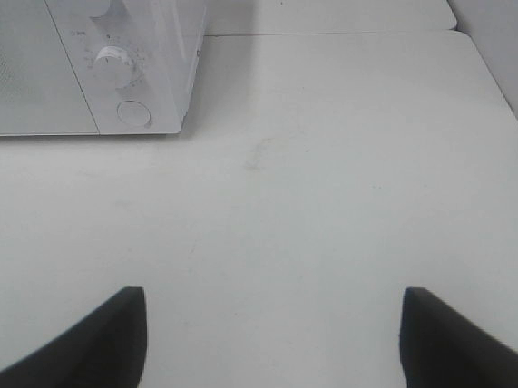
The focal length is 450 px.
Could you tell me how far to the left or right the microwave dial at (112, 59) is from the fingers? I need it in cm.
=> left: 14.5 cm
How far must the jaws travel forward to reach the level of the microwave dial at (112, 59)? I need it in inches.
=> 13.8 in
